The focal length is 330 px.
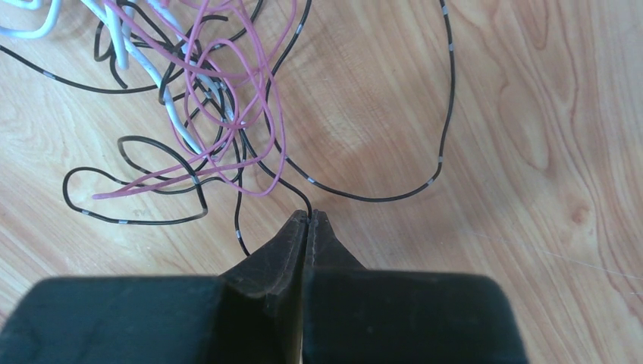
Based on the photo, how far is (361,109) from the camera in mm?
137

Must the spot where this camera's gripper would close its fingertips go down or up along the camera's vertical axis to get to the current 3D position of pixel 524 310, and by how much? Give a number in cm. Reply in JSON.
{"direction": "down", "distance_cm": 5.2}

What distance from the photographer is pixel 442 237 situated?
6.25 inches

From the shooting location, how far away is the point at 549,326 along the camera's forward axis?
17.7 cm

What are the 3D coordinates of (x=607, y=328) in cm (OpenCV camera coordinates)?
(15.8, 8.1, 17.6)

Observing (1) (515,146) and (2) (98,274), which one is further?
(2) (98,274)

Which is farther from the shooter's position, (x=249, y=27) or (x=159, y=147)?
(x=159, y=147)

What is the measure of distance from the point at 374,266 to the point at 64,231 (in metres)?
0.161

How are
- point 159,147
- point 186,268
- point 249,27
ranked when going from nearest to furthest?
point 249,27, point 159,147, point 186,268

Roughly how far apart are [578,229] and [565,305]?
0.155 feet

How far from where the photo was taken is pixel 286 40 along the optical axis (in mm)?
128

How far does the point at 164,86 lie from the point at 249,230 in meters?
0.075

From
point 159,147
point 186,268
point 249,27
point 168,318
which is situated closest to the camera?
point 168,318

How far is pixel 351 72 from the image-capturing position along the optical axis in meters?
0.132

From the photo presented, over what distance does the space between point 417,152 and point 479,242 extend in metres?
0.058

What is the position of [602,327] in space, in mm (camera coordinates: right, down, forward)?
(155, 80, 175)

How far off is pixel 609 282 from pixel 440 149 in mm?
118

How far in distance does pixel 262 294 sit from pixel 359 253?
125mm

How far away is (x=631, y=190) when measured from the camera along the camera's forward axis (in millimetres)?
146

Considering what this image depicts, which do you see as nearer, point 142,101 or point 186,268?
point 142,101

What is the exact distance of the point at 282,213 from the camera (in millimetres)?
157

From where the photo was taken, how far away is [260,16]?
125mm

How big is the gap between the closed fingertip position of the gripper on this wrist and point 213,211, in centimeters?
4.6

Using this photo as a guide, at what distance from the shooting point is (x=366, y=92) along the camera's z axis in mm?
134

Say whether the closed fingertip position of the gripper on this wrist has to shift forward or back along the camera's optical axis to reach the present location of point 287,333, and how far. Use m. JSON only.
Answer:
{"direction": "back", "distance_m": 0.082}

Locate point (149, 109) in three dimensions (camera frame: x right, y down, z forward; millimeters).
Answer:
(-73, -31, 141)

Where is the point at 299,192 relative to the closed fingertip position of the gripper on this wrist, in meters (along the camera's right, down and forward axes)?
(-0.003, -0.012, 0.003)
